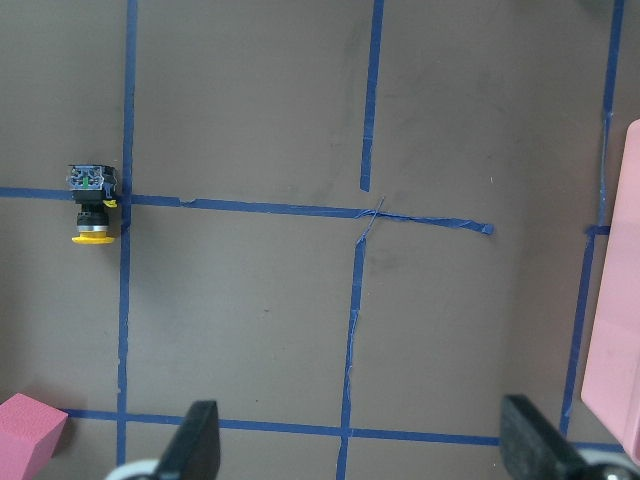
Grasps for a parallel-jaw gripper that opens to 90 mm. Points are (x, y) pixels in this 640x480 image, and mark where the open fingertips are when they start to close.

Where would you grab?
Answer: [[76, 205], [132, 202]]

